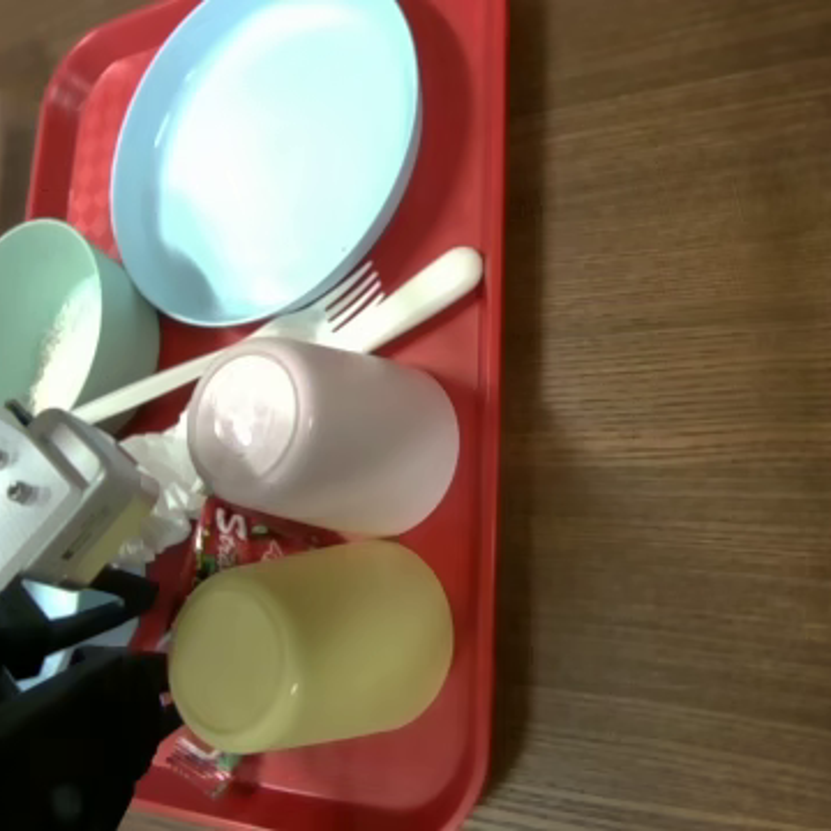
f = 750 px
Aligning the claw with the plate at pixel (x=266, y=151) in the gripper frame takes 5 inches to the left and 1 inch up.
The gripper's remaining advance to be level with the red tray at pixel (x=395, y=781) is 5 inches.
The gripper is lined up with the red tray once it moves 2 inches to the left and 7 inches down.
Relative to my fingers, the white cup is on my left.
